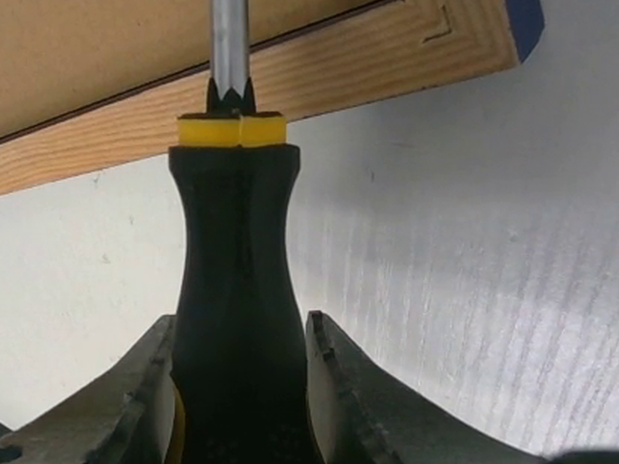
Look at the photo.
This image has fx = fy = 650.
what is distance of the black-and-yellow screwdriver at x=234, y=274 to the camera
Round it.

I'd estimate 4 inches.

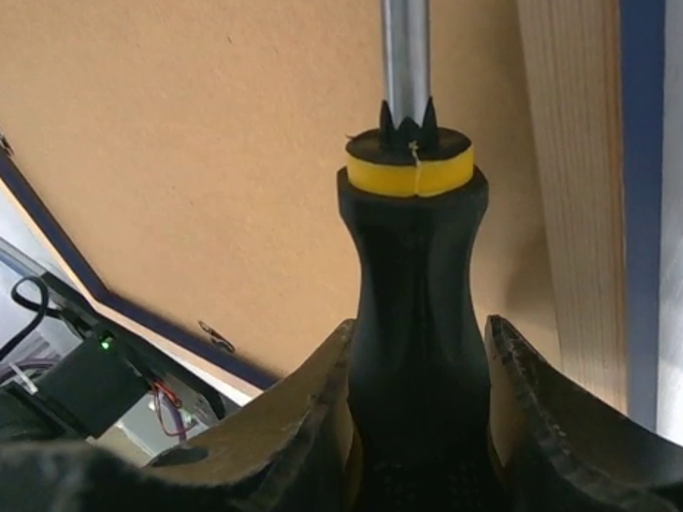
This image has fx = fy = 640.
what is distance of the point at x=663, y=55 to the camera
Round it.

I'd estimate 4 inches.

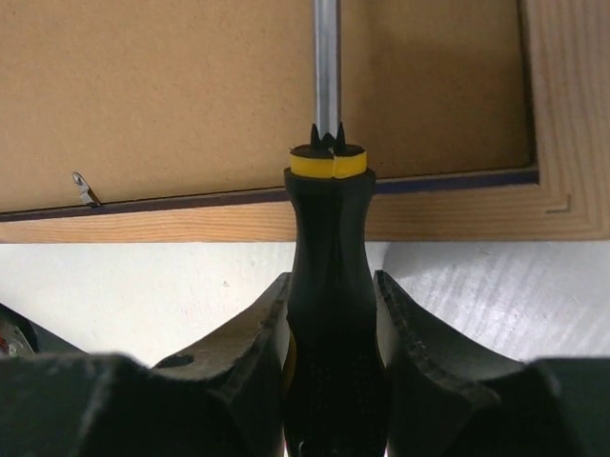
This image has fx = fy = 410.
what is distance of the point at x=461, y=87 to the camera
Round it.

I'd estimate 4 inches.

